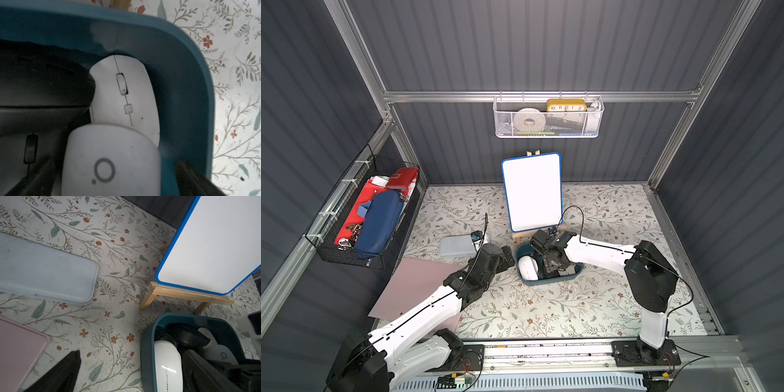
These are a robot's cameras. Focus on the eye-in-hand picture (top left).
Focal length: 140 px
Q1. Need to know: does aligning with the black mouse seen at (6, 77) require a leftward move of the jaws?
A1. yes

